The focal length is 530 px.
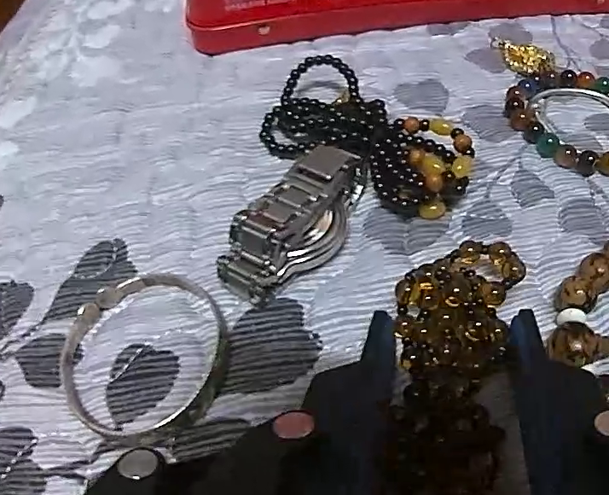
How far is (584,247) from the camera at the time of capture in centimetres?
14.1

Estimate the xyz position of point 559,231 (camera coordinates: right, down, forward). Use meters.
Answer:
(0.077, -0.004, 0.145)

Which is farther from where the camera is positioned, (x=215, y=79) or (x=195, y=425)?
(x=215, y=79)

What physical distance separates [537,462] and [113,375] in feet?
0.342

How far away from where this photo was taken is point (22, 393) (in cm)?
12.7

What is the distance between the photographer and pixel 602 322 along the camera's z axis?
0.125m

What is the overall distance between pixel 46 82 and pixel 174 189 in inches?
4.43

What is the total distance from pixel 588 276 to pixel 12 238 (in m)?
0.183

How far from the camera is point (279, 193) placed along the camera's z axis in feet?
0.492

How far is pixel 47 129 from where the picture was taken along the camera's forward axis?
0.198m

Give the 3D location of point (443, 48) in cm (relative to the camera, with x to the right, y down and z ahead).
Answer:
(5.9, -8.8, 21.4)

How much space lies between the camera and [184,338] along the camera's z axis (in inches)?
5.34

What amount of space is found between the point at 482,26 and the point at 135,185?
0.572 feet

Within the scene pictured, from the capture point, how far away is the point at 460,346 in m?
0.119

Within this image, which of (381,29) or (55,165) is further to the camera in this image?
(381,29)

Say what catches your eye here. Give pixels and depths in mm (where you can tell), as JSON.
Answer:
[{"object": "steel watch", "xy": [291, 224], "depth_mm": 142}, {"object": "grey leaf-patterned bedcover", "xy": [68, 123], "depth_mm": 199}, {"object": "multicolour bead bracelet", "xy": [579, 130]}, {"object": "black bead strand", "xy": [359, 139]}, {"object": "amber bead necklace", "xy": [457, 294]}, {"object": "silver bangle", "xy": [146, 352]}]

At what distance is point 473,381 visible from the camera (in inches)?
4.52

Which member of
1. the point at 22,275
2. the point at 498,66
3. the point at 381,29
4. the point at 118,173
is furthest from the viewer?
the point at 381,29
